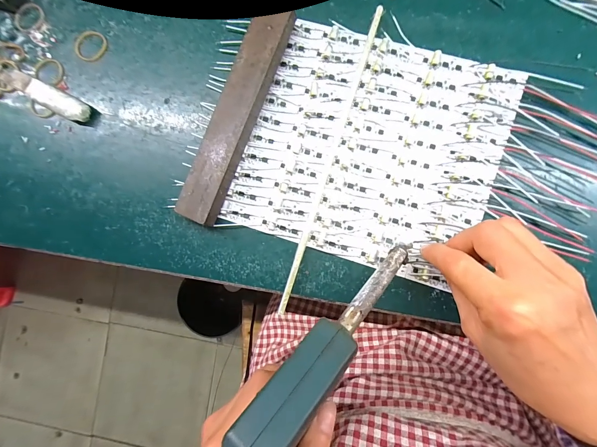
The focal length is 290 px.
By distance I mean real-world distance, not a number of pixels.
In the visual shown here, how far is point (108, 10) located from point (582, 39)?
43.0cm

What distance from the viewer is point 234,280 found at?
0.858 ft

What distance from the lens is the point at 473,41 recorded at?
254 millimetres

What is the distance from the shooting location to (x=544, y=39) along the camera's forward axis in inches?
9.86

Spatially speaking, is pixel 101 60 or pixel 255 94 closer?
pixel 255 94

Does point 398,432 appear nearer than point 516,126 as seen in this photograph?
Yes

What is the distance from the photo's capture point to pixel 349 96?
25.5 cm

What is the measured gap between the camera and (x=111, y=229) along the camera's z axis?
10.45 inches

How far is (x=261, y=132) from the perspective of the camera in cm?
26.1

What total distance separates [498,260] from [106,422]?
1338 mm

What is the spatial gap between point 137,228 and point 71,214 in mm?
65

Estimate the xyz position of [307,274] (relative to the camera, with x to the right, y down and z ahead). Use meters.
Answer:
(0.008, 0.046, 0.255)

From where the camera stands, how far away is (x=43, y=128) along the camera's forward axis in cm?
26.9

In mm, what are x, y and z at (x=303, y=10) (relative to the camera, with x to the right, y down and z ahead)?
(4, -197, 265)

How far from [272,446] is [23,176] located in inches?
12.44

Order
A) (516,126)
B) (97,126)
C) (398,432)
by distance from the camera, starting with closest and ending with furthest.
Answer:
(398,432)
(516,126)
(97,126)

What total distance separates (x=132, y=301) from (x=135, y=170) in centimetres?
87.8

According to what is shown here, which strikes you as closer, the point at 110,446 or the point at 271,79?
the point at 271,79

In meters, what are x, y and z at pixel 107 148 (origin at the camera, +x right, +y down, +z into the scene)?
(-0.179, -0.070, 0.268)

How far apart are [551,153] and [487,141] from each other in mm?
54

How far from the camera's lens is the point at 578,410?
0.157 m

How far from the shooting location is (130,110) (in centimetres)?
26.9

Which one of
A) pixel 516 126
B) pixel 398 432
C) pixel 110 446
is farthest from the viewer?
pixel 110 446
